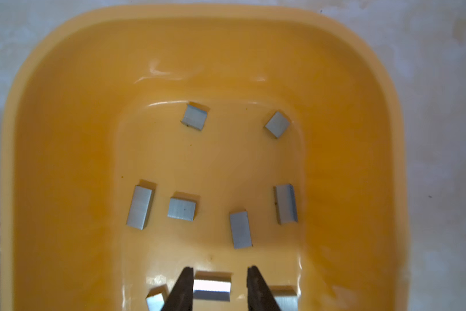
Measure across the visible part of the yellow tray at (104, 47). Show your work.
Real span ≈ 16.6 cm
Edge pixels: (1, 172), (404, 172)
Span in pixels = 404 - 1 = 403 px
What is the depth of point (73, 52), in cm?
8.3
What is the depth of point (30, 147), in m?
0.083
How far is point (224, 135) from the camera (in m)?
0.142
